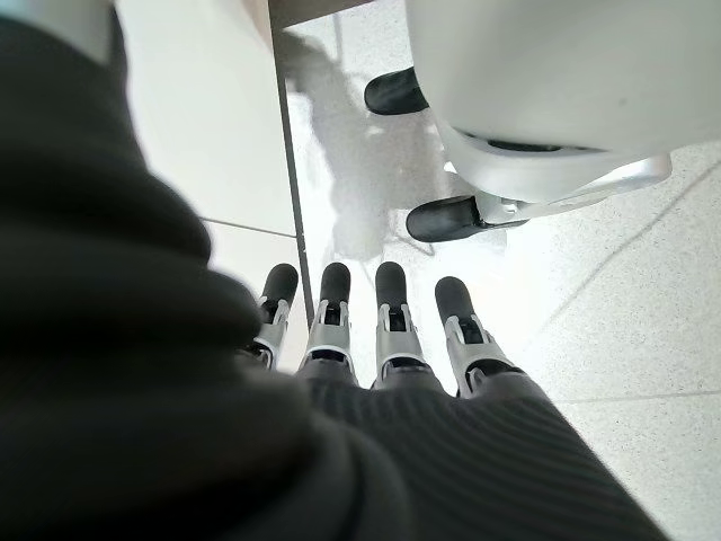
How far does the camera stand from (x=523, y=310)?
1.678ft

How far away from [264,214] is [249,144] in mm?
89

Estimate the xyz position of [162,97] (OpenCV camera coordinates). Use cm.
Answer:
(-15.3, -16.0, 30.2)

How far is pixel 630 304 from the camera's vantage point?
47.4cm

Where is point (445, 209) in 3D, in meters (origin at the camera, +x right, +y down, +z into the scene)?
(0.169, -0.096, 0.497)

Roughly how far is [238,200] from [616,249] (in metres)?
0.530

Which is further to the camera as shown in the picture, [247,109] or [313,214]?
[313,214]

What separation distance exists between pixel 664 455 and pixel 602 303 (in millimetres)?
234

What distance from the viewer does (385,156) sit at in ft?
1.838

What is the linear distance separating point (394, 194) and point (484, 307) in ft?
0.760

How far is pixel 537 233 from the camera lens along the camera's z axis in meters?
0.504

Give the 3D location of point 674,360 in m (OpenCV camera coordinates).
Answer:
(0.479, 0.121, 0.457)

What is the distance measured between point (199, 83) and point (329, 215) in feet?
0.942

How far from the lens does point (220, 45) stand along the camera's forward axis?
1.270 feet

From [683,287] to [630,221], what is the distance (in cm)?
11.4

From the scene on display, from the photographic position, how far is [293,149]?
600 mm

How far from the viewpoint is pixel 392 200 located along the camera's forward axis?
1.832 feet

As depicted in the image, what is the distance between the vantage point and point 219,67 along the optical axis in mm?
382

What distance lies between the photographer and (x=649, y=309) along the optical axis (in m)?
0.466
